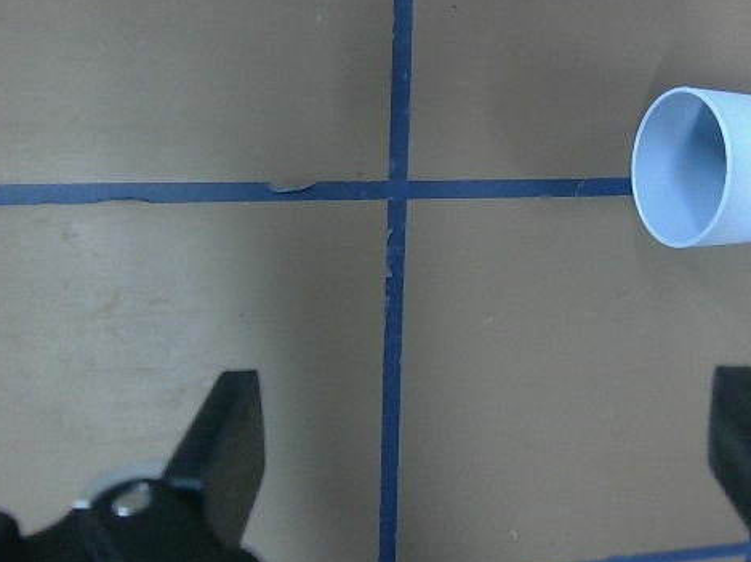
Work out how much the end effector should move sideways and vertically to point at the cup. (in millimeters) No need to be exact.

right: 119 mm, up: 19 mm

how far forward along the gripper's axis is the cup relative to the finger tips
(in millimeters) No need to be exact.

186 mm

